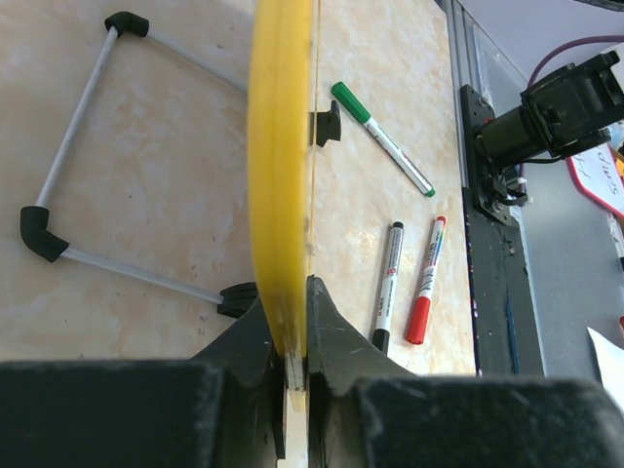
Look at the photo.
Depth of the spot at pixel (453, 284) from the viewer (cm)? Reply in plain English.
The spot at pixel (453, 284) sits about 40.1 cm away.

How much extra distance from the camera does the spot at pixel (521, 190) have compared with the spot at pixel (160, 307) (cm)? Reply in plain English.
30.6 cm.

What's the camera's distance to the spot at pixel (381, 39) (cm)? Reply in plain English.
It's 47.0 cm away.

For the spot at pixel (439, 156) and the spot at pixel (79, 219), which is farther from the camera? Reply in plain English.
The spot at pixel (439, 156) is more distant.

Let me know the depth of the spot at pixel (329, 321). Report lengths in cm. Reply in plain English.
Its depth is about 10.8 cm.

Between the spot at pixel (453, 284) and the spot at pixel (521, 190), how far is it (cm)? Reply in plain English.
The distance is about 19.2 cm.

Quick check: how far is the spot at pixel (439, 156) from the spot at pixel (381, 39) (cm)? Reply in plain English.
They're about 14.5 cm apart.

